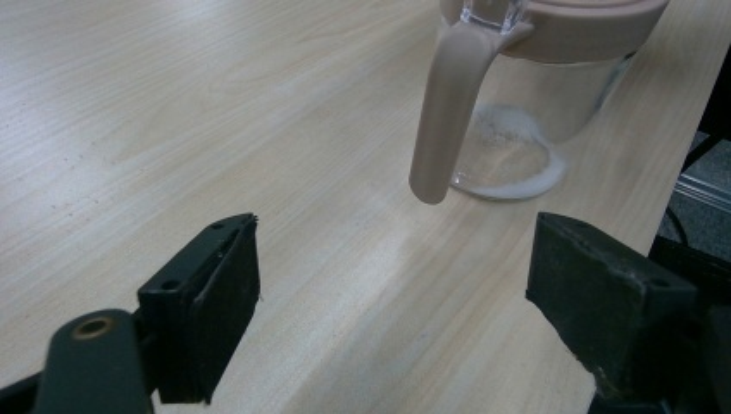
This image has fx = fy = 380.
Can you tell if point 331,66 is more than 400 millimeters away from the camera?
No
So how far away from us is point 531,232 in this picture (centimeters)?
Around 18.0 centimeters
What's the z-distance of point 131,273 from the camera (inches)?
Around 6.4 inches
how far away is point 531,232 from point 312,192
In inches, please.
Around 4.3 inches
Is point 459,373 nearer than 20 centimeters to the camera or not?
Yes
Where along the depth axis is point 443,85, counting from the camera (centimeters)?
Around 12.2 centimeters
